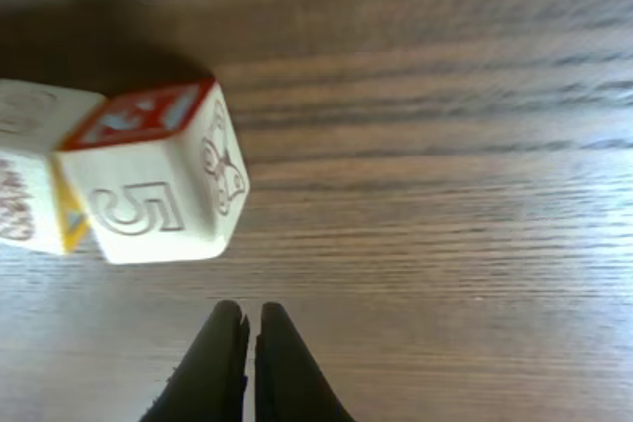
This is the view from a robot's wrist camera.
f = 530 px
With the camera looking straight north, which compass direction, west or east, leads from the end block at (158, 192) toward the neighbour? -> west
Of the two upright gridlines in a rule-of-thirds overlay, which one, right or left, is closer to the neighbour? -> left
